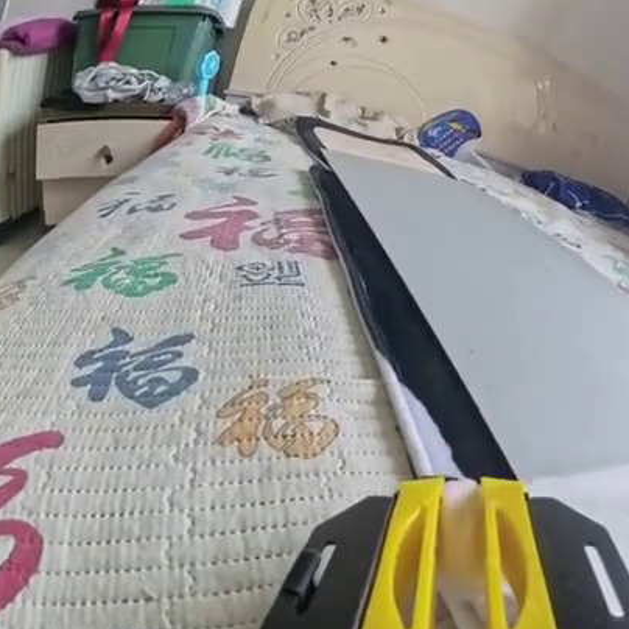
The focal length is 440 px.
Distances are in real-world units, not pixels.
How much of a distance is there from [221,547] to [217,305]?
277 mm

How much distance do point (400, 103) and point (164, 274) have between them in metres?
2.280

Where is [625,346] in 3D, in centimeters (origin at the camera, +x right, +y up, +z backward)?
(44.8, -1.9, -53.9)

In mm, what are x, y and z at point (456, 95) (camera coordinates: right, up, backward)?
(702, 1317, -2412)

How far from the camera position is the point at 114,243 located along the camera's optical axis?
61.7 cm

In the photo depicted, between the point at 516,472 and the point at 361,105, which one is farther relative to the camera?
the point at 361,105

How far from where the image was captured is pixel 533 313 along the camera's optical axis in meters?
0.560

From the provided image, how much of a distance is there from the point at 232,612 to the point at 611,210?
9.127 ft

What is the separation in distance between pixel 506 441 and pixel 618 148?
3.145 m

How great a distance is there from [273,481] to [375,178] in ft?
3.489

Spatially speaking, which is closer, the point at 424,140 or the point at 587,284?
the point at 587,284

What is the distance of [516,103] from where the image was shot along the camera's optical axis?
243.1 centimetres

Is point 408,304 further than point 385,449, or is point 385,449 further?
point 408,304

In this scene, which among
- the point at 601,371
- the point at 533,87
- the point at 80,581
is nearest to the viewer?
the point at 80,581

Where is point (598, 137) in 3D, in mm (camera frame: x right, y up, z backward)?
(1711, 1332, -2496)

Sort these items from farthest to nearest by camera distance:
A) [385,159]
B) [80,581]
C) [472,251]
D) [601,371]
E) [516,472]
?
1. [385,159]
2. [472,251]
3. [601,371]
4. [516,472]
5. [80,581]

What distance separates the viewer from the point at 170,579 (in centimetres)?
20.4

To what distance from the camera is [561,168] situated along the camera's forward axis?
2574mm

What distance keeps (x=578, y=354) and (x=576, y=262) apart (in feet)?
1.895

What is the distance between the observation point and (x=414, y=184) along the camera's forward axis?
4.123 feet

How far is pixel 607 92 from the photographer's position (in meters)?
2.377

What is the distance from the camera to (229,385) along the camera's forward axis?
352 millimetres

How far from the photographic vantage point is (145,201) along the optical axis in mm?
807
